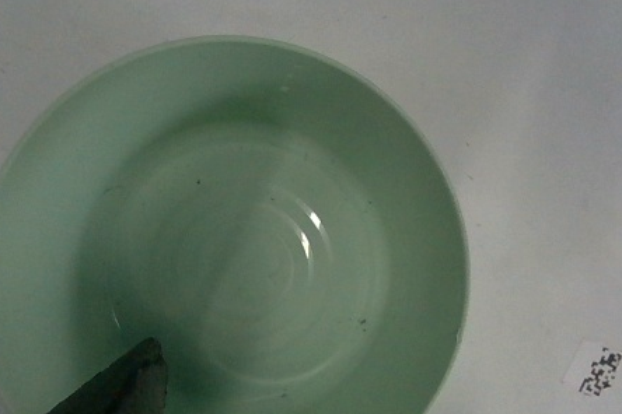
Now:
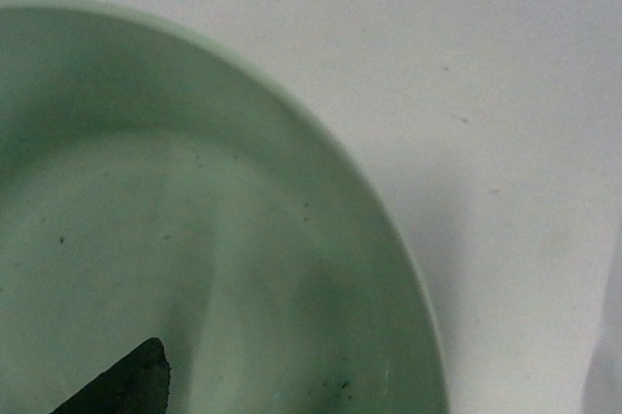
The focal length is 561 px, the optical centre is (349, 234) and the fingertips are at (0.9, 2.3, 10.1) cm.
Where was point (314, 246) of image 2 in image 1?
[367, 230]
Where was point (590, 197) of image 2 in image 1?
[529, 240]
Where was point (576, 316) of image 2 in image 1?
[508, 313]
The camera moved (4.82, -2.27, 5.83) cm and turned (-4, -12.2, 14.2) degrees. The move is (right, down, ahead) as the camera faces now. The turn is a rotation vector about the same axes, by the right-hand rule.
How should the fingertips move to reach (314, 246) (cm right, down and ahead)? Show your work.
Same point in image 1: (367, 230)
Lens distortion: small
Corrected for the turn = (367, 230) rotated by (4, 12.2, -14.2) degrees = (482, 171)
Disparity in x = 482 - 314 = 168 px
Pixels from centre = 482 - 349 = 133 px
Depth = (focal length * move right - pixels from centre * move ahead) / disparity = (561 * 4.82 - 133 * 5.83) / 168 = (2704.02 - 775.39) / 168 = 1928.63 / 168 = 11.5 cm
Right of the camera = (x - centre x) * depth / focal length = (314 - 349) * 11.5 / 561 = -0.7 cm
Down from the camera = (y - centre y) * depth / focal length = (246 - 234) * 11.5 / 561 = 0.2 cm
From the fingertips = (right, down, depth) - fingertips = (-0.7, 0.2, 11.5) - (0.9, 2.3, 10.1) = (-1.6, -2.1, 1.4) cm
Would closing now pinch that exact spot? no
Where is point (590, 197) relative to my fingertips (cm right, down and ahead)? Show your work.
Same point in image 1: (529, 240)
Lens distortion: small
Corrected for the turn = (529, 240) rotated by (4, 12.2, -14.2) degrees = (663, 135)
Disparity in x = 663 - 590 = 73 px
Pixels from centre = 663 - 349 = 314 px
Depth = (focal length * move right - pixels from centre * move ahead) / disparity = (561 * 4.82 - 314 * 5.83) / 73 = (2704.02 - 1830.62) / 73 = 873.4 / 73 = 12.0 cm
Right of the camera = (x - centre x) * depth / focal length = (590 - 349) * 12.0 / 561 = 5.2 cm
Down from the camera = (y - centre y) * depth / focal length = (197 - 234) * 12.0 / 561 = -0.8 cm
From the fingertips = (right, down, depth) - fingertips = (5.2, -0.8, 12.0) - (0.9, 2.3, 10.1) = (4.3, -3.1, 1.9) cm
Would closing now pinch that exact spot? no
